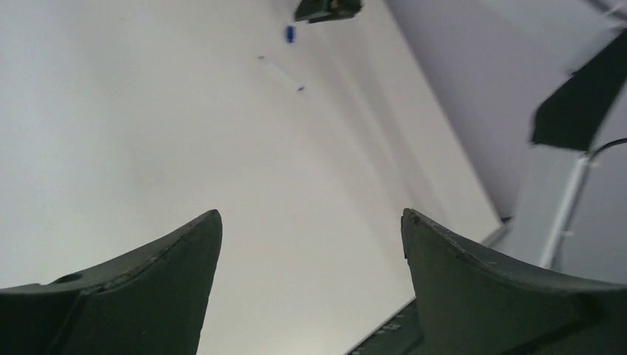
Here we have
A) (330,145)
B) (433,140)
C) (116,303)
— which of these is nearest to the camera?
(116,303)

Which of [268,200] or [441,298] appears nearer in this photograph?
[441,298]

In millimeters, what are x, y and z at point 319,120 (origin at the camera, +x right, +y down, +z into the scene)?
(8, -101, 553)

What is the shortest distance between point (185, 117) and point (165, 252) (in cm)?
36.6

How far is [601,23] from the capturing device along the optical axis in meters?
0.316

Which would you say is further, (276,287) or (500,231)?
(500,231)

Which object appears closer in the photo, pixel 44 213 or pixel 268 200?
pixel 44 213

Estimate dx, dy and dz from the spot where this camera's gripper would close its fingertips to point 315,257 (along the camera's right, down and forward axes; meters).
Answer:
(0.002, 0.093, 0.299)

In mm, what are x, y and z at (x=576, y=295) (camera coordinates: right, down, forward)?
(42, 19, 50)

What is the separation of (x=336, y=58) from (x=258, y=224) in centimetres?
39.4

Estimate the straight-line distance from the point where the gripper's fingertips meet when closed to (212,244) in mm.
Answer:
46

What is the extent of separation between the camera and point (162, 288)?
3.59 inches

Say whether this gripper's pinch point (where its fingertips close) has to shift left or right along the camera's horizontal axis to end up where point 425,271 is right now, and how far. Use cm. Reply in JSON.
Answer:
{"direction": "right", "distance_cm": 4.2}

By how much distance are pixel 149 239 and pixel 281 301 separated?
0.172 meters

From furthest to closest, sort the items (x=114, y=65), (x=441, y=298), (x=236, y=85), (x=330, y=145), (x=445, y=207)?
1. (x=445, y=207)
2. (x=330, y=145)
3. (x=236, y=85)
4. (x=114, y=65)
5. (x=441, y=298)

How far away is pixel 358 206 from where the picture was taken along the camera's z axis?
0.527m

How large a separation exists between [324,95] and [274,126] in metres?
0.140

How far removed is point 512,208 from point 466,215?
0.578 feet

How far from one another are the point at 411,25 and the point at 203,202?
0.746 m

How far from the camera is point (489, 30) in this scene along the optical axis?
0.714m

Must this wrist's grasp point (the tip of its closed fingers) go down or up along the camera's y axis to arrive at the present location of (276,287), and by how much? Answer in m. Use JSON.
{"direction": "down", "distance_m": 0.119}

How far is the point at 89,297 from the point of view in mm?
62

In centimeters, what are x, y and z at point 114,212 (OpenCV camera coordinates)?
(-21.4, 3.6, 33.8)

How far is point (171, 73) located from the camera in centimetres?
43.4

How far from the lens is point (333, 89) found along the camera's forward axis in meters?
0.602

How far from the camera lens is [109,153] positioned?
35.5 cm

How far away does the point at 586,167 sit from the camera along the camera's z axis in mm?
367
